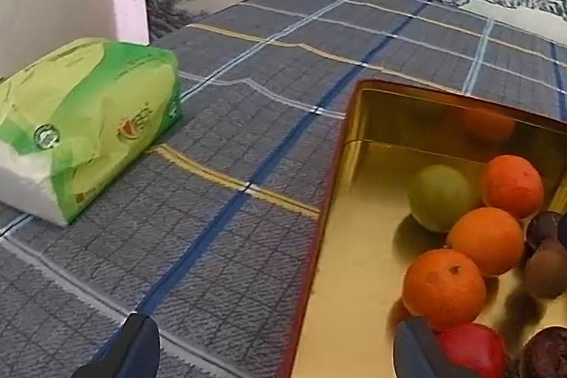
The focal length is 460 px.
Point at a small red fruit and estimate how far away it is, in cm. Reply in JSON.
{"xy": [475, 348], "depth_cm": 16.0}
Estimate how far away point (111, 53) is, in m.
0.275
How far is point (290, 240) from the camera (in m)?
0.243
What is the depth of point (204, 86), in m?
0.368
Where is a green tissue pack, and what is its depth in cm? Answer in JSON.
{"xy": [57, 131], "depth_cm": 23.2}
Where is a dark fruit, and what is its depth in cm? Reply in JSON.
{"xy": [557, 365], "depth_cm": 15.6}
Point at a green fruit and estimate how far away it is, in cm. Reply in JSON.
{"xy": [438, 191], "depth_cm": 23.1}
